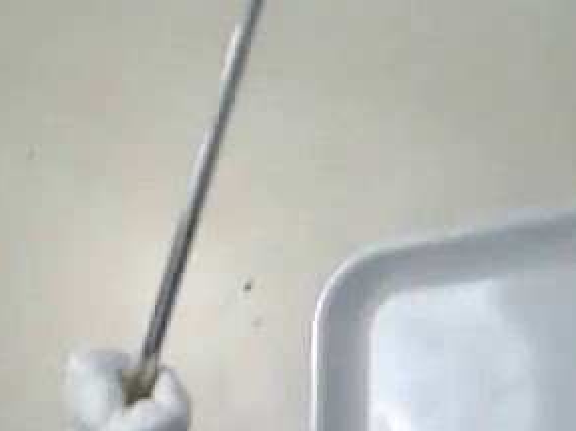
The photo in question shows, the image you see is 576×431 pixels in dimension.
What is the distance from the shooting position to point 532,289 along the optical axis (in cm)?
33.7

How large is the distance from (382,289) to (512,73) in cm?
9.0

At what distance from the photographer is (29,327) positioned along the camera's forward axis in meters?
0.473

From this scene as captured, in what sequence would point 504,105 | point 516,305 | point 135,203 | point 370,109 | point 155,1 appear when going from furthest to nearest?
point 155,1 → point 135,203 → point 370,109 → point 504,105 → point 516,305

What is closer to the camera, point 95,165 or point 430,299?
point 430,299

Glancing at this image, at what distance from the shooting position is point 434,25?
1.311 feet

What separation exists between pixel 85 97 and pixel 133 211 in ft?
0.279

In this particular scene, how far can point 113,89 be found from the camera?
1.635ft

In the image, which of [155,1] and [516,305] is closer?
[516,305]

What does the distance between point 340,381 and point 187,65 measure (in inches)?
7.30

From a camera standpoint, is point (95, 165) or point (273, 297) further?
point (95, 165)

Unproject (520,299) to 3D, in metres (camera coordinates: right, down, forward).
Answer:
(0.075, 0.028, 0.338)

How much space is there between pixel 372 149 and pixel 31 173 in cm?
20.6

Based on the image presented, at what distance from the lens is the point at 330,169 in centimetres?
40.3

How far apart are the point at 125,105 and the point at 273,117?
96 mm

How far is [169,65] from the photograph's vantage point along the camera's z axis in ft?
1.578

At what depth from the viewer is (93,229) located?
0.471 metres

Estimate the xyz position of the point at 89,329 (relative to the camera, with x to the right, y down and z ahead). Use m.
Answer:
(-0.091, 0.053, 0.448)

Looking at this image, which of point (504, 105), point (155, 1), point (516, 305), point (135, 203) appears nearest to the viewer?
point (516, 305)

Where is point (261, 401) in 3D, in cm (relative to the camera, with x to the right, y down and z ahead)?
(-1.0, 7.2, 38.2)

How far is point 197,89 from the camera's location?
463 millimetres

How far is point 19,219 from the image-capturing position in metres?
0.507
